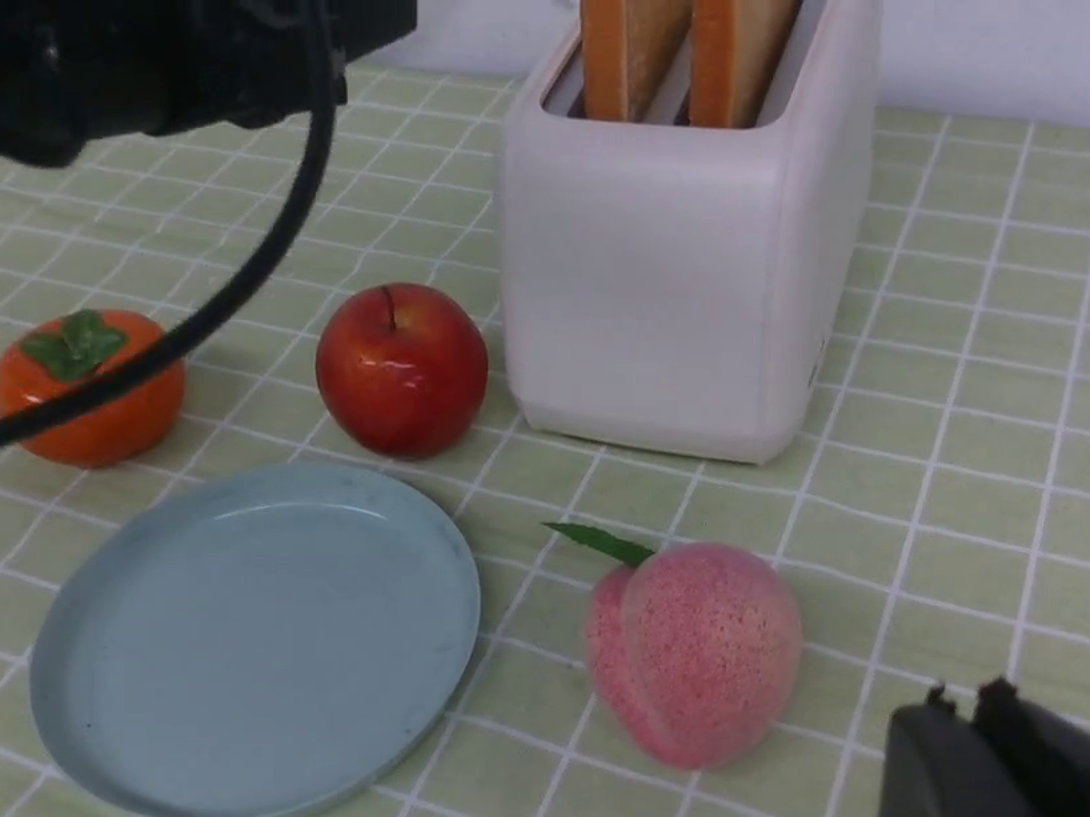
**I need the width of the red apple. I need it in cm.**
8.0 centimeters

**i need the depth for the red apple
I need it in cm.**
53.7 centimeters

